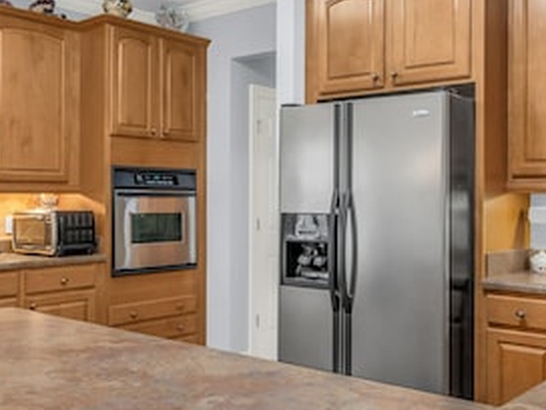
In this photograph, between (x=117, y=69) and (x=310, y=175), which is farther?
(x=117, y=69)

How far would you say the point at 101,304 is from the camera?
420cm

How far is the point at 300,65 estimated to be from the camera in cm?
373

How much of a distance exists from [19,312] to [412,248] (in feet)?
5.71

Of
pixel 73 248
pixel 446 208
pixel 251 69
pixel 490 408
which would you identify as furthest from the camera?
pixel 251 69

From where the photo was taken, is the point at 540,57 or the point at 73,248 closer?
the point at 540,57

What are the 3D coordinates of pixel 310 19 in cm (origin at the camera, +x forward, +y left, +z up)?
(365, -20, 101)

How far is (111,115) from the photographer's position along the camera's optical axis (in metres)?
4.25

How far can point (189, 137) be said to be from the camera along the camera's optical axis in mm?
4760

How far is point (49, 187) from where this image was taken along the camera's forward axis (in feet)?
13.8

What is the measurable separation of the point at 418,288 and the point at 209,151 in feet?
8.38

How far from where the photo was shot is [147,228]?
175 inches

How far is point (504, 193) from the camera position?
10.9ft

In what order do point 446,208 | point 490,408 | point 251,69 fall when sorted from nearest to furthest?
point 490,408 → point 446,208 → point 251,69

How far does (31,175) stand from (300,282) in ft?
6.16

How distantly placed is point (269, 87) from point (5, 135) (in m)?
2.07

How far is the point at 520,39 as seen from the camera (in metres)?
3.27

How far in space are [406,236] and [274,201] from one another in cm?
221

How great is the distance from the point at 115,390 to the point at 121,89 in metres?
3.41

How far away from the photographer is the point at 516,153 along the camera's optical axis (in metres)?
3.28

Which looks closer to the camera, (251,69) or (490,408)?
(490,408)

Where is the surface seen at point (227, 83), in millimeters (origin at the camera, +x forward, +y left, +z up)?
(4982, 337, 903)

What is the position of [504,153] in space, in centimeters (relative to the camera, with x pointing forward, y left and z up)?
(331, -114, 25)
